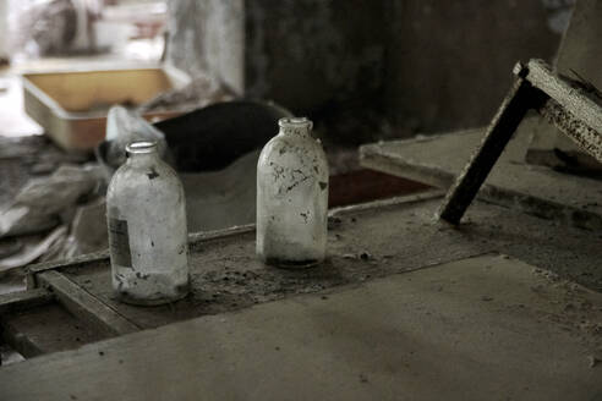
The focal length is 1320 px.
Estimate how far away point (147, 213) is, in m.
1.210
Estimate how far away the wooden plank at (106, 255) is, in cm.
133.4
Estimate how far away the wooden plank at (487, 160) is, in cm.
140.5
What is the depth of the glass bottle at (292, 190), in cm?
129.7
